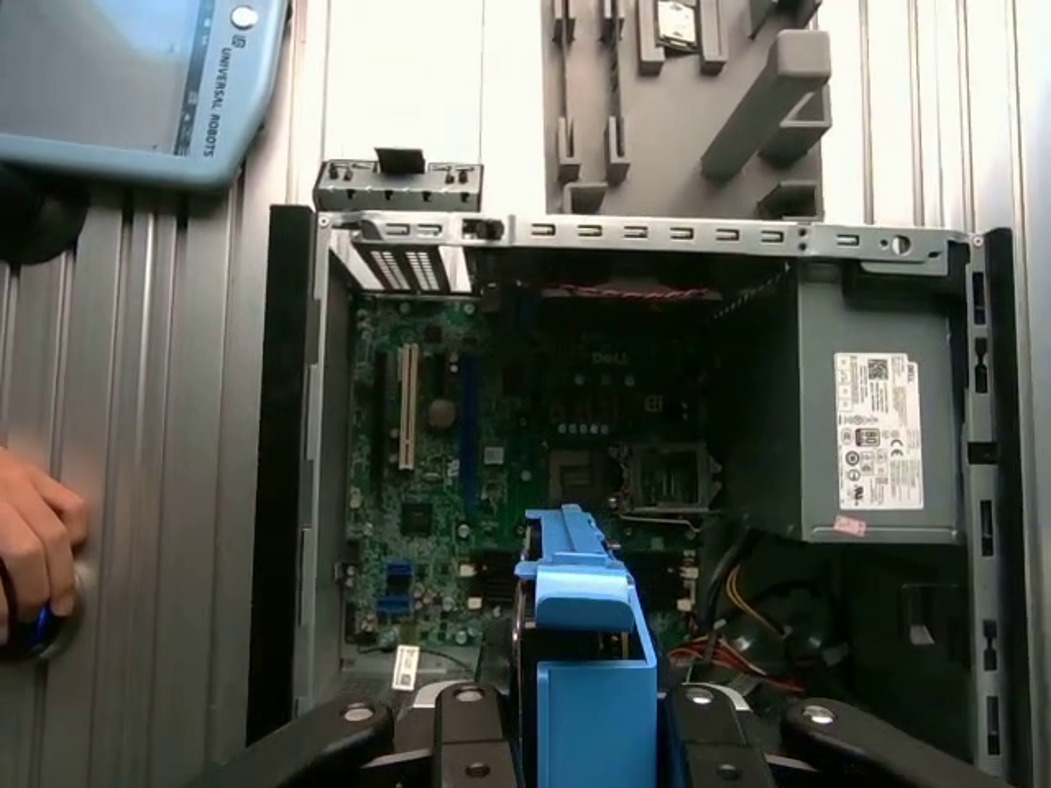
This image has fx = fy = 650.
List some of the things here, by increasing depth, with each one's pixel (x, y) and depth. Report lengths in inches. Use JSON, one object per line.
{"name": "grey power supply unit", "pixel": [849, 422], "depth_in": 12.5}
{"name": "light blue tablet", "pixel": [155, 92], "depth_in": 17.7}
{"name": "green computer motherboard", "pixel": [467, 419], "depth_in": 17.7}

